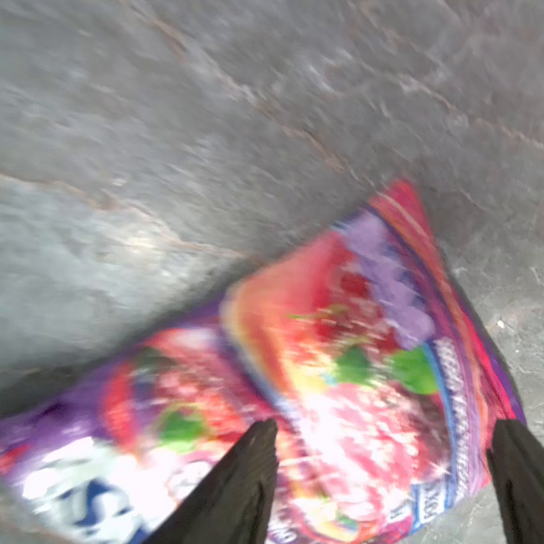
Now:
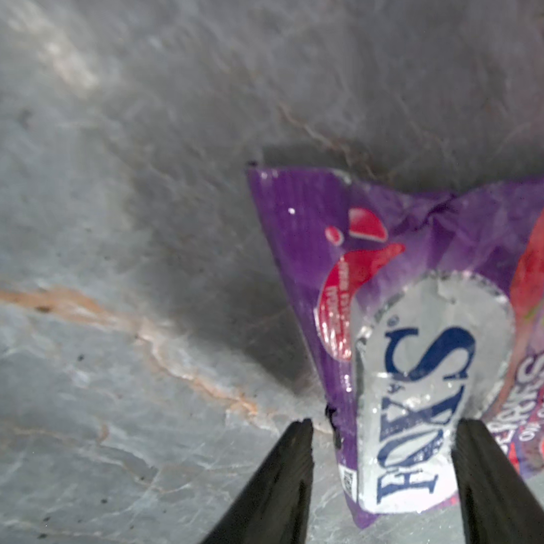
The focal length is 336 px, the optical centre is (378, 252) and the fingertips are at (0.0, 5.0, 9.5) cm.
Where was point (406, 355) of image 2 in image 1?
[76, 509]
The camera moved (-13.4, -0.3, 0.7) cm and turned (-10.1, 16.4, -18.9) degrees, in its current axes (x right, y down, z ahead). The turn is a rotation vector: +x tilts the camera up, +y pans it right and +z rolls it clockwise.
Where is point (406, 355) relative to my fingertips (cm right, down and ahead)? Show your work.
In image 1: (76, 509)
Lens distortion: small
Corrected for the turn = (76, 509) rotated by (10.1, -16.4, 18.9) degrees = (-203, 354)
Shift in x = -203 - 406 = -609 px
Pixels from centre = -203 - 378 = -581 px
Depth = (focal length · move right - pixels from centre · move ahead) / shift = (336 · (-13.4) - (-581) · 0.7) / (-609) = (-4502.4 - (-406.7)) / (-609) = -4095.7 / (-609) = 6.7 cm
Right of the camera ≈ 0.6 cm
Down from the camera ≈ 1.9 cm
From the fingertips = (right, down, depth) - fingertips = (0.6, 1.9, 6.7) - (0.0, 5.0, 9.5) = (0.6, -3.1, -2.8) cm
Is that point where the fingertips would close? no
